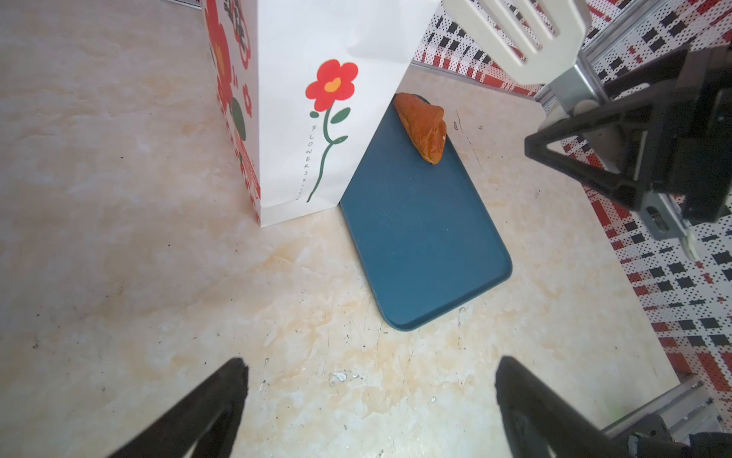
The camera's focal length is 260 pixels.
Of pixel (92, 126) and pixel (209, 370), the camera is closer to pixel (209, 370).
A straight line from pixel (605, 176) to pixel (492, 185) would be 380 mm long.
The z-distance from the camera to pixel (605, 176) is 169 mm.
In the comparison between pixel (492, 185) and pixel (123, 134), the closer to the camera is pixel (123, 134).
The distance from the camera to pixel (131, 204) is 287 mm.
